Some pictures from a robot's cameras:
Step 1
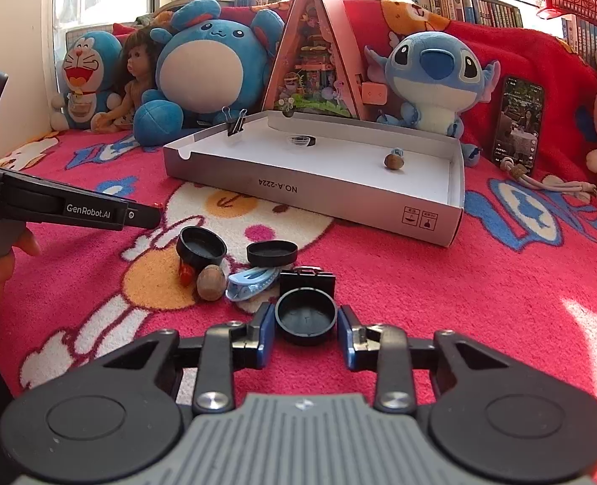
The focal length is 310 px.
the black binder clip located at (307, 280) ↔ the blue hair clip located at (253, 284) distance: 32 mm.
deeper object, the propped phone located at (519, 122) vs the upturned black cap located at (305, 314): The propped phone.
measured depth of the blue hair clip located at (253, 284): 177 mm.
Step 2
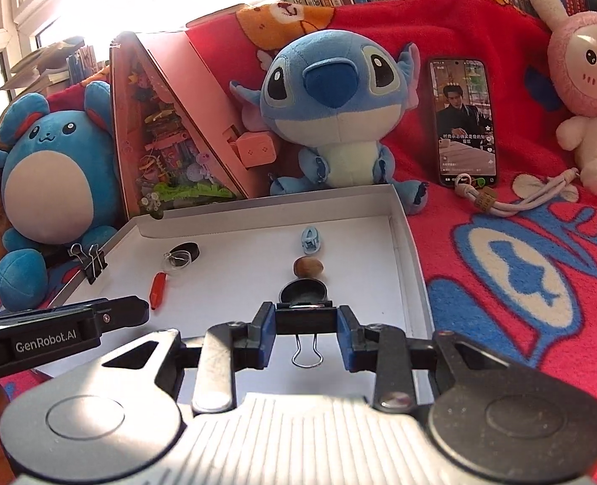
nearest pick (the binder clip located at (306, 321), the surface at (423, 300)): The binder clip located at (306, 321).
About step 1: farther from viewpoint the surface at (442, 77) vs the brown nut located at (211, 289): The surface at (442, 77).
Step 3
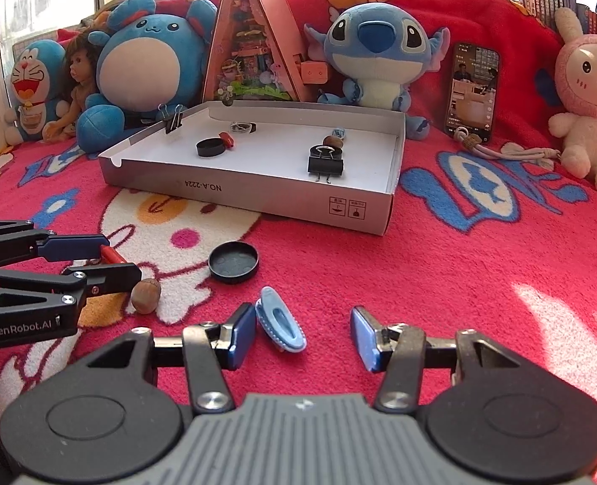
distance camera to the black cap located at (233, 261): 205 mm.
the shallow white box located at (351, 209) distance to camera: 216 mm.
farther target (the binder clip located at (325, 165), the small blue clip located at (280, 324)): The binder clip.
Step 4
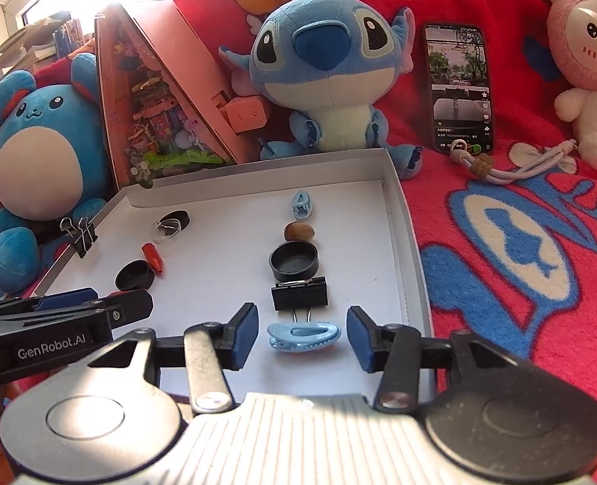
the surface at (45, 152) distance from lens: 263 mm.
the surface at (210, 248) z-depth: 255 mm.
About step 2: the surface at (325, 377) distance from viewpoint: 168 mm.
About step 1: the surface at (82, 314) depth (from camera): 161 mm.
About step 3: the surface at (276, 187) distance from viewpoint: 227 mm.
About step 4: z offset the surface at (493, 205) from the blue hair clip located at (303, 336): 61 mm.
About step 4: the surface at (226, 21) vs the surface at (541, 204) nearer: The surface at (541, 204).
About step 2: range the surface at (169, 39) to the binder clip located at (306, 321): 326 mm.
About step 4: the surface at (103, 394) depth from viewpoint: 52 mm.
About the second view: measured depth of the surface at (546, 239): 211 mm.
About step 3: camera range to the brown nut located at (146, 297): 169 mm.
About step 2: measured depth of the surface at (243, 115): 341 mm.
